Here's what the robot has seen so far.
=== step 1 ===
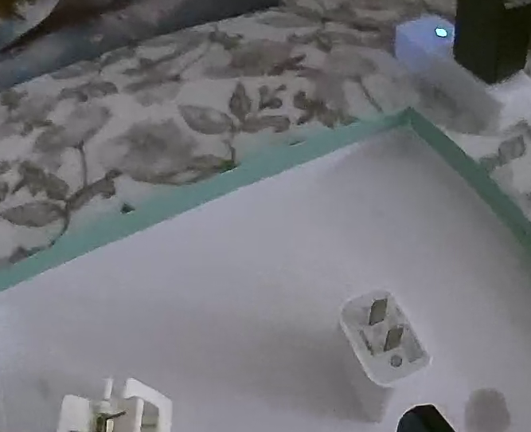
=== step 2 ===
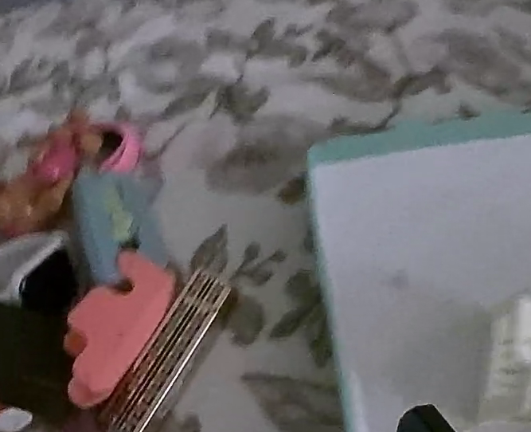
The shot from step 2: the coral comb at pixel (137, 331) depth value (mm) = 192
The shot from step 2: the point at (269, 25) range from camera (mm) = 349
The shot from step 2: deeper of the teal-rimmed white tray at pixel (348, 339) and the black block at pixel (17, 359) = teal-rimmed white tray
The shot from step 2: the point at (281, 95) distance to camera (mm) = 299
